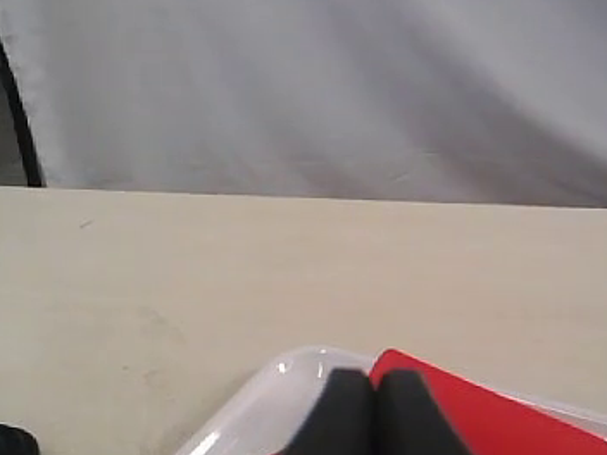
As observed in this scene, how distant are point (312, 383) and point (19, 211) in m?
0.36

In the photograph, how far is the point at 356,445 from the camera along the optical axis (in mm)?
98

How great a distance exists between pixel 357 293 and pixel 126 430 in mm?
179

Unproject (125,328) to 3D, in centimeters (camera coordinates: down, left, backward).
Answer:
(6.4, 11.3, -55.1)

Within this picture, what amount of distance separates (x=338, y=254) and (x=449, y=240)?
0.08 m

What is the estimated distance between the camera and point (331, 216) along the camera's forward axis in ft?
2.22

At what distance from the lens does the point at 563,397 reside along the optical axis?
45.3cm

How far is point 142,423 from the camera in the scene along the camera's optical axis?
463 mm

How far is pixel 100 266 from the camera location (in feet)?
2.07

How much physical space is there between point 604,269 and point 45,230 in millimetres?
427

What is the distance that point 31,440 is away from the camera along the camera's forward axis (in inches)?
16.97

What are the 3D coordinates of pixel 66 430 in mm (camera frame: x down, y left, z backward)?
(107, 125, -462)

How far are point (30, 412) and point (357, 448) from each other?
0.42 metres

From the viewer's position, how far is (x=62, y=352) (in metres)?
0.53

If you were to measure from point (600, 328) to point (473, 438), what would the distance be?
0.541 ft

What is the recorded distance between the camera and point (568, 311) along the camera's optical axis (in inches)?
20.72

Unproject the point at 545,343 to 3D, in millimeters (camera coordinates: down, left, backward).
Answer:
(69, -143, -496)

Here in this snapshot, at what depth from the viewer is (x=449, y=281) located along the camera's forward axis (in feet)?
1.87
